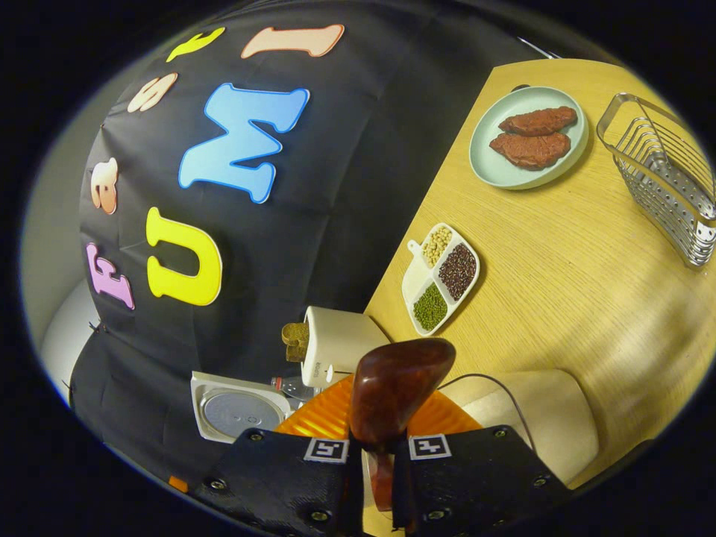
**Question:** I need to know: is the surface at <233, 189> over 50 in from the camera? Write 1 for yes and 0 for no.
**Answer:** 0

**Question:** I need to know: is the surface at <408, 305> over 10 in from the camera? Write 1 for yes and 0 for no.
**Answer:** 1

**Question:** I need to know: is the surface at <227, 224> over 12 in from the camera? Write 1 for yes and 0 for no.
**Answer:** 1

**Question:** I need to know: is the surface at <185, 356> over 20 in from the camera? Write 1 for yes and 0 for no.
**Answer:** 1

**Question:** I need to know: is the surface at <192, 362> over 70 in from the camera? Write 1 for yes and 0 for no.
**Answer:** 0

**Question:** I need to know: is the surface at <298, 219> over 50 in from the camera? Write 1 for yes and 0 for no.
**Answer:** 0

